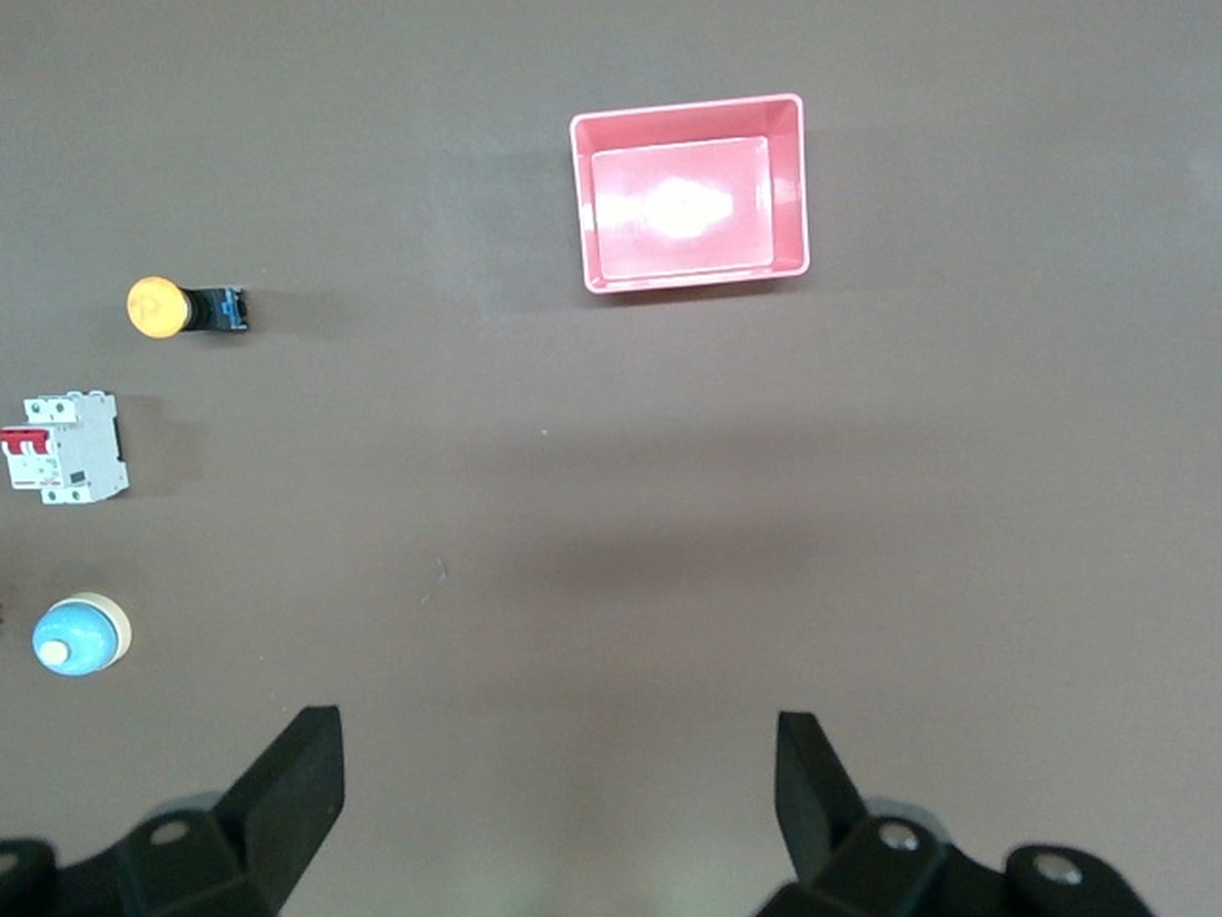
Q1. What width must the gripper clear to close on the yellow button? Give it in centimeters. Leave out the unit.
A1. 3.8

